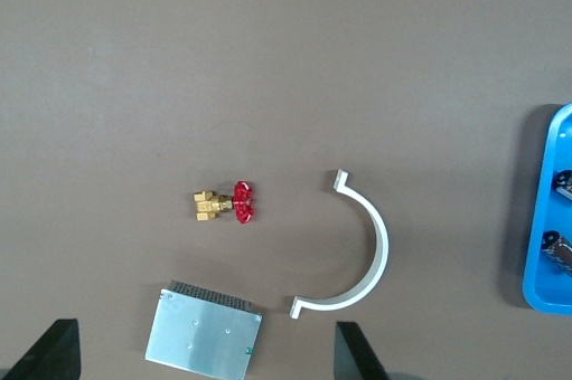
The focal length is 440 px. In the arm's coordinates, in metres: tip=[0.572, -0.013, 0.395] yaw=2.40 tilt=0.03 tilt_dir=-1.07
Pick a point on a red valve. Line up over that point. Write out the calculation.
Red valve: at (244, 199)
Spot straight below the gripper: (234, 210)
Offset right in the image ≈ 0.013 m
Offset up in the image ≈ 0.011 m
Image right, in the arm's axes = (cos(yaw), sin(yaw)) = (cos(2.40), sin(2.40)) = (-0.737, 0.675)
Image up, in the arm's axes = (-sin(yaw), cos(yaw)) = (-0.675, -0.737)
Move = offset right · image right + offset up · image up = 0.013 · (-0.737, 0.675) + 0.011 · (-0.675, -0.737) = (-0.017, 0.001) m
Target = tip + move = (0.572, -0.013) + (-0.017, 0.001) = (0.555, -0.012) m
Distance to move = √((-0.017)² + 0.001²) = 0.017 m
Lined up before the move (within 0.02 m)? 0.017 < 0.02, so yes
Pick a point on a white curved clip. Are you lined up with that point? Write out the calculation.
White curved clip: at (368, 282)
Spot straight below the gripper: (234, 210)
Offset right in the image ≈ 0.167 m
Offset up in the image ≈ -0.099 m
Image right, in the arm's axes = (cos(yaw), sin(yaw)) = (cos(2.40), sin(2.40)) = (-0.737, 0.675)
Image up, in the arm's axes = (-sin(yaw), cos(yaw)) = (-0.675, -0.737)
Move = offset right · image right + offset up · image up = 0.167 · (-0.737, 0.675) + (-0.099) · (-0.675, -0.737) = (-0.056, 0.186) m
Target = tip + move = (0.572, -0.013) + (-0.056, 0.186) = (0.516, 0.173) m
Distance to move = √((-0.056)² + 0.186²) = 0.194 m
Lined up (within 0.02 m)? 0.194 ≥ 0.02, so no
